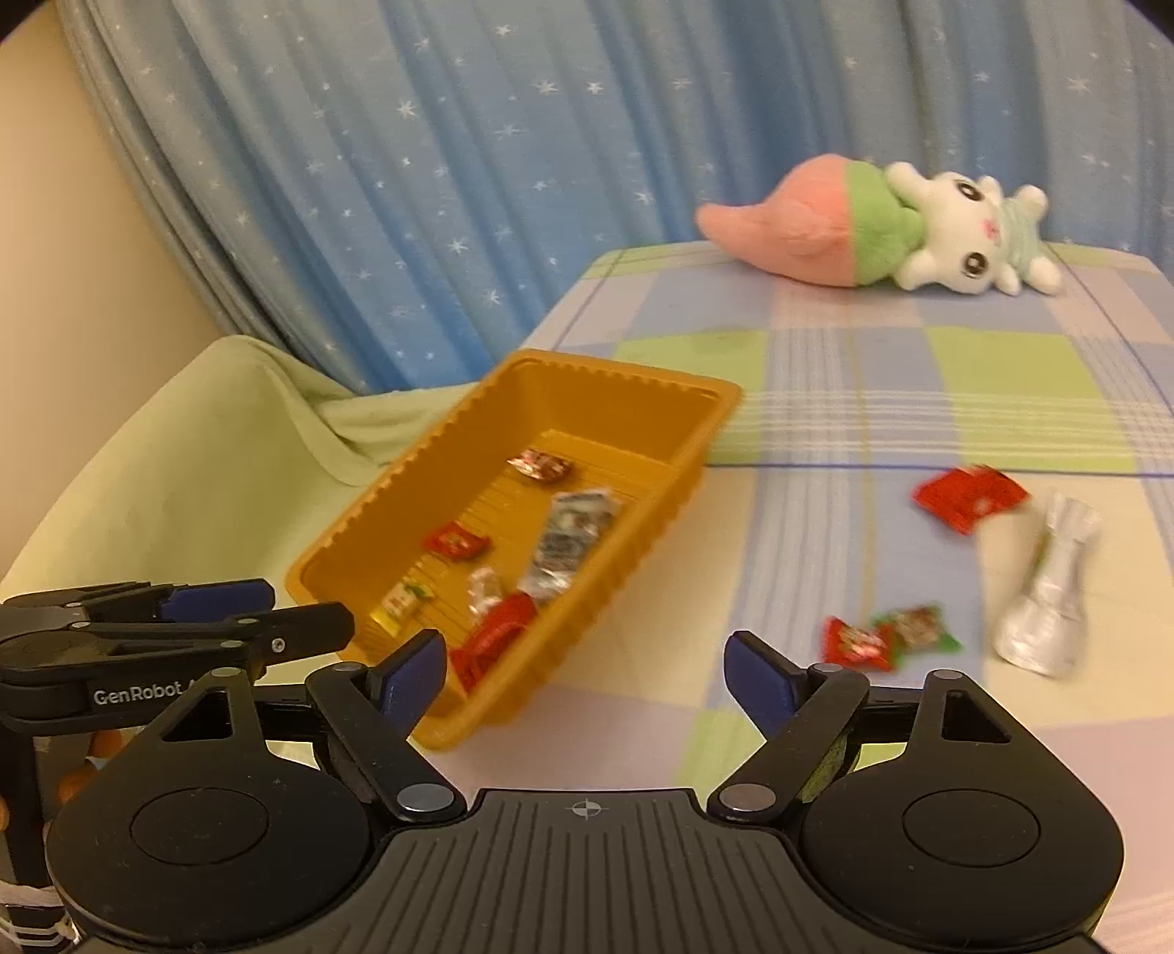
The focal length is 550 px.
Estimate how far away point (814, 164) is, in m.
0.43
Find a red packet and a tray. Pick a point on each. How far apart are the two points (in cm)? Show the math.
Red packet: pixel (503, 624), depth ≈ 30.1 cm
Tray: pixel (637, 428), depth ≈ 39.9 cm
Offset across the image ≈ 14.9 cm
Depth offset = 39.9 - 30.1 = 9.8 cm
Straight-line distance = sqrt(offset across the image^2 + depth offset^2) = sqrt(14.9^2 + 9.8^2) = 17.8 cm
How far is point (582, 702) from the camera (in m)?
0.29
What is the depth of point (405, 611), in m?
0.37
